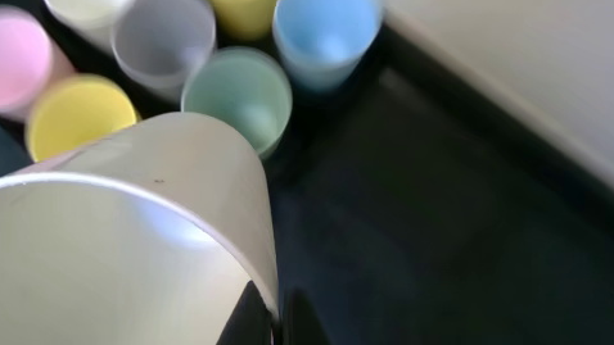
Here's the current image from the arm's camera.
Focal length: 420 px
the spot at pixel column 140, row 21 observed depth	298 millimetres.
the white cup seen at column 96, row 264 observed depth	117 millimetres.
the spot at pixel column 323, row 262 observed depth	352 millimetres.
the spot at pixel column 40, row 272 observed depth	103 millimetres.
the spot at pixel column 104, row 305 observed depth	113 millimetres.
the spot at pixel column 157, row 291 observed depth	124 millimetres.
